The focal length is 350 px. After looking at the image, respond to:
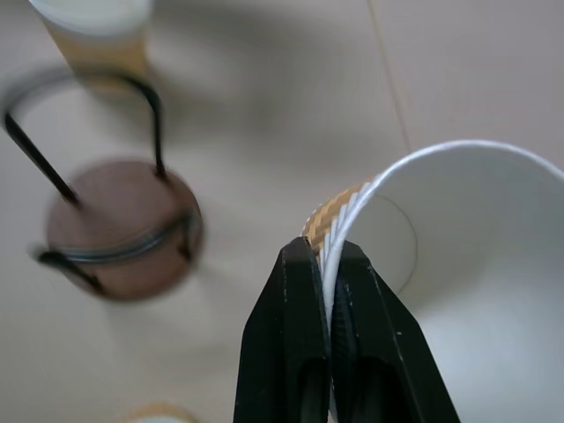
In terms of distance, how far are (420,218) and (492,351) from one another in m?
0.051

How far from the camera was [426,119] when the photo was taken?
0.392 metres

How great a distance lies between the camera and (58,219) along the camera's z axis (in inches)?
9.49

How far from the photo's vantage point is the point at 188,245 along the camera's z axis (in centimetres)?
26.6

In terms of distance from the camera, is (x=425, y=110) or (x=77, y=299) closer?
(x=77, y=299)

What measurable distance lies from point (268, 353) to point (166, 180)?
0.764 ft

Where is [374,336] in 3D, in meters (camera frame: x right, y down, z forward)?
(0.017, 0.021, 0.060)

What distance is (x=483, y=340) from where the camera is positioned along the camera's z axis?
0.395 ft

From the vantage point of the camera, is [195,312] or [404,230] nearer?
[404,230]

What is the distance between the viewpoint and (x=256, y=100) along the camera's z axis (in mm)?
325

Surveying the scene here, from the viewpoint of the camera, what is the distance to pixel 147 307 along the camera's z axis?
0.829 feet

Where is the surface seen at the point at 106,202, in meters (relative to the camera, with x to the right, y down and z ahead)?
(-0.126, -0.008, 0.253)

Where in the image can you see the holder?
(114, 229)

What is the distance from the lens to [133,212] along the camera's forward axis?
257mm

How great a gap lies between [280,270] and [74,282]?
0.222 meters

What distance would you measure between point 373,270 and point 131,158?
24.7 centimetres

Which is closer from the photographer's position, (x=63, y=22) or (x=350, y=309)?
(x=350, y=309)

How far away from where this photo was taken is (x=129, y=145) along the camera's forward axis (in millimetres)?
274
